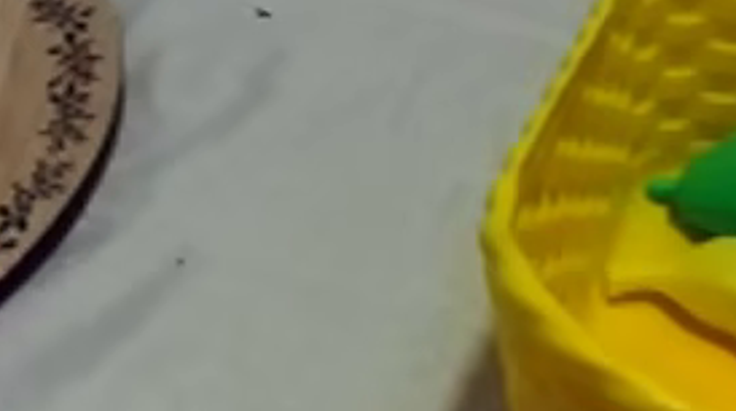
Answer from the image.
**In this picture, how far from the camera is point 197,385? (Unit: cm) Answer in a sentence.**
The distance between the lens and point 197,385 is 32 centimeters.

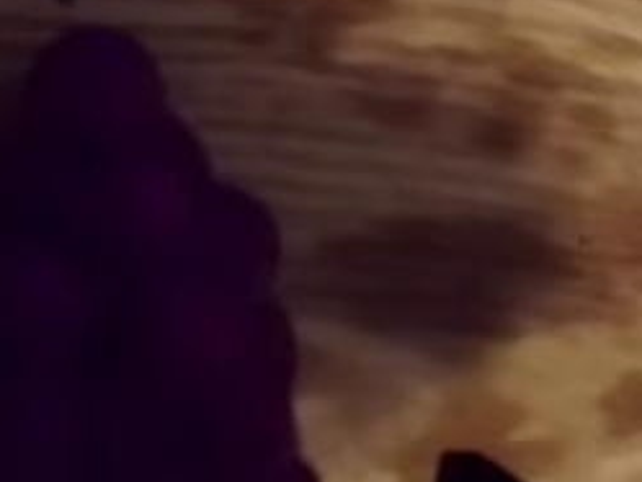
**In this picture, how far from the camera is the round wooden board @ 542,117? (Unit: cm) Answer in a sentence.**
The distance between the lens and the round wooden board @ 542,117 is 17 centimeters.

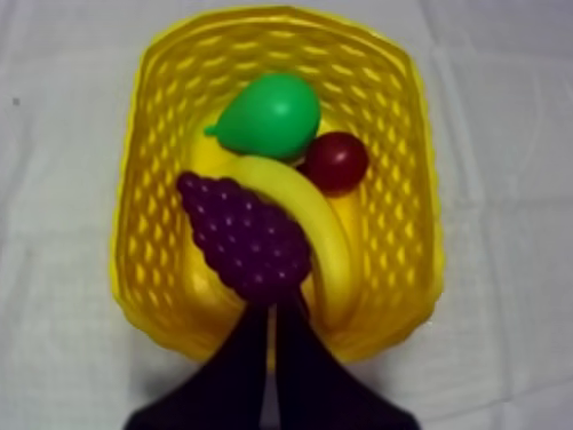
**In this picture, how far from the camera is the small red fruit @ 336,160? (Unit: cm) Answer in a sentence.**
The distance between the lens and the small red fruit @ 336,160 is 31 centimeters.

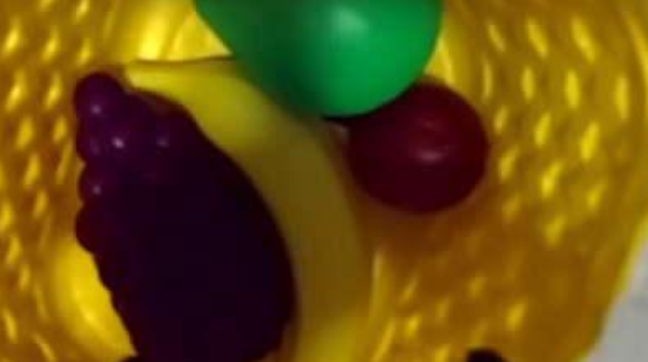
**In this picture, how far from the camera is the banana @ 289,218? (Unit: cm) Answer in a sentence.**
The distance between the lens and the banana @ 289,218 is 20 centimeters.

